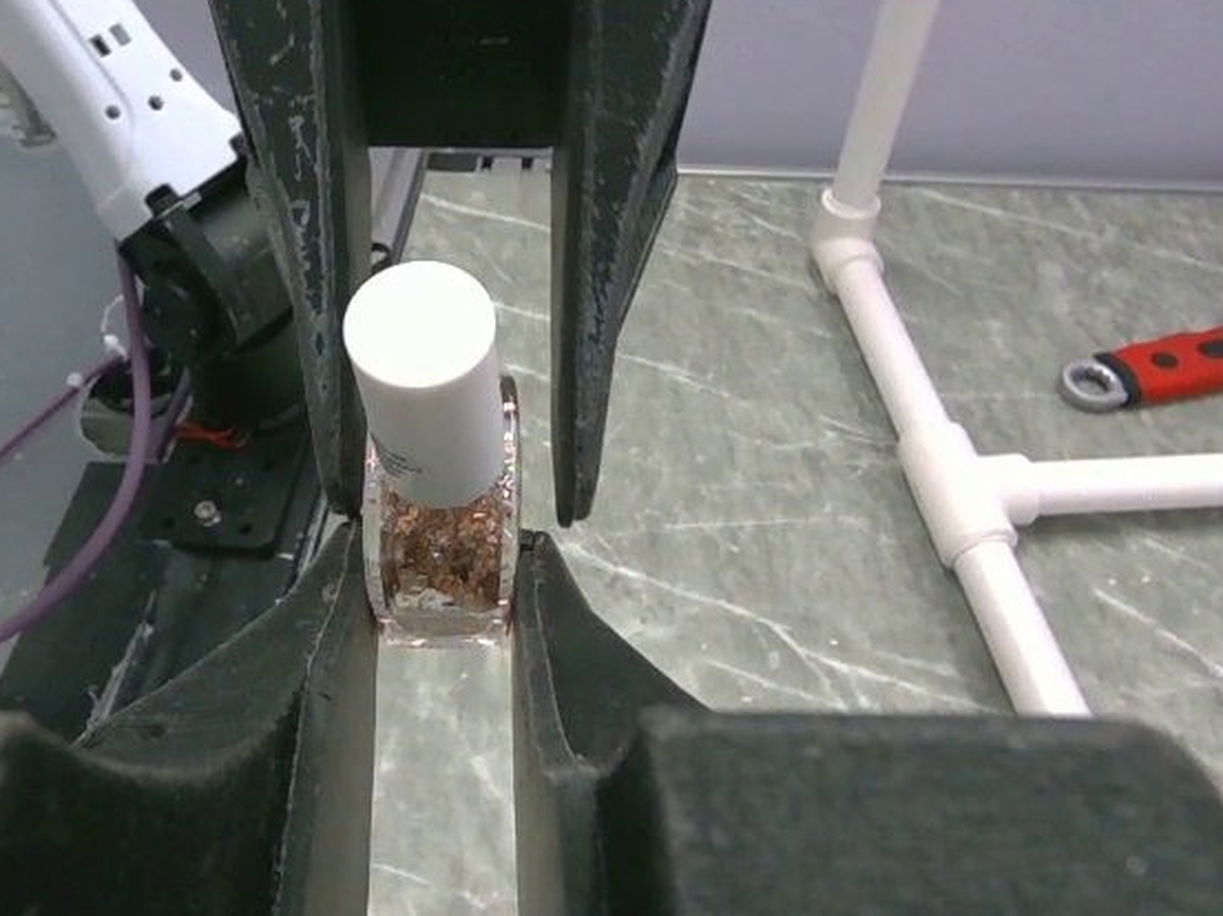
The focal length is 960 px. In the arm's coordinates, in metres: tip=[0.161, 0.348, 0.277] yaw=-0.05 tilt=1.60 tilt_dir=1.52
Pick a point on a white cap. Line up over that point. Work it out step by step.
White cap: at (419, 317)
Where the gripper would land: below the image
Gap right in the image ≈ 0.002 m
Gap up in the image ≈ -0.013 m (measured parallel to the ground, though from here the point appears above the landing spot)
Image right, in the arm's axes = (cos(yaw), sin(yaw)) = (cos(-0.05), sin(-0.05)) = (0.999, -0.050)
Image up, in the arm's axes = (-sin(yaw), cos(yaw)) = (0.050, 0.999)
Move = gap right × image right + gap up × image up = 0.002 × (0.999, -0.050) + (-0.013) × (0.050, 0.999) = (0.001, -0.013) m
Goal = tip + move = (0.161, 0.348) + (0.001, -0.013) = (0.162, 0.335) m
Length of the move = √(0.001² + (-0.013)²) = 0.013 m
Lined up before the move (within 0.02 m)? 0.013 < 0.02, so yes
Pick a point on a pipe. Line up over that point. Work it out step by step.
Pipe: at (894, 54)
Where the gripper would land: below the image
Gap right in the image ≈ 0.207 m
Gap up in the image ≈ 0.375 m
Image right, in the arm's axes = (cos(yaw), sin(yaw)) = (cos(-0.05), sin(-0.05)) = (0.999, -0.050)
Image up, in the arm's axes = (-sin(yaw), cos(yaw)) = (0.050, 0.999)
Move = gap right × image right + gap up × image up = 0.207 × (0.999, -0.050) + 0.375 × (0.050, 0.999) = (0.226, 0.364) m
Goal = tip + move = (0.161, 0.348) + (0.226, 0.364) = (0.387, 0.712) m
Length of the move = √(0.226² + 0.364²) = 0.428 m
Lined up before the move (within 0.02 m)? 0.428 ≥ 0.02, so no
